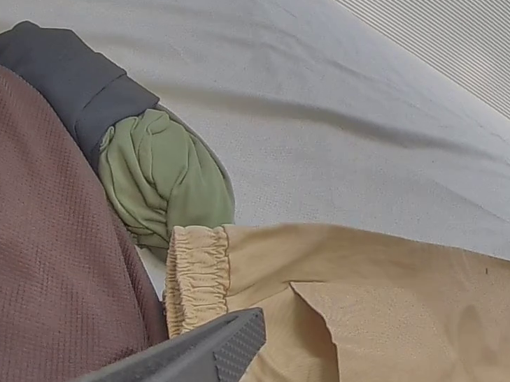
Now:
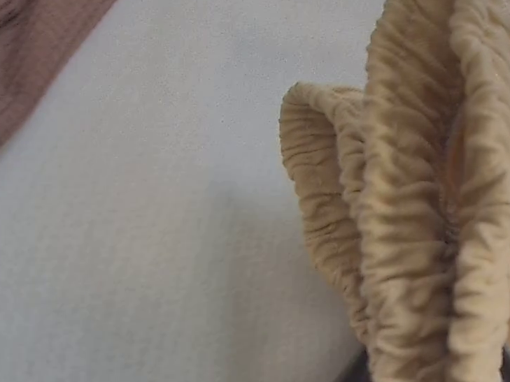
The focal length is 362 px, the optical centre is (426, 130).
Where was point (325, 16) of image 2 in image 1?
hidden
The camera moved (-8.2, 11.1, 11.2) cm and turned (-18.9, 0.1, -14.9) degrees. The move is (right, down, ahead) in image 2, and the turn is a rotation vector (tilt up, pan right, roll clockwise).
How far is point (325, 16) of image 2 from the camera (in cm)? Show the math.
Same point in image 1: hidden, so can't triangulate
Depth by eye: about 13.6 cm
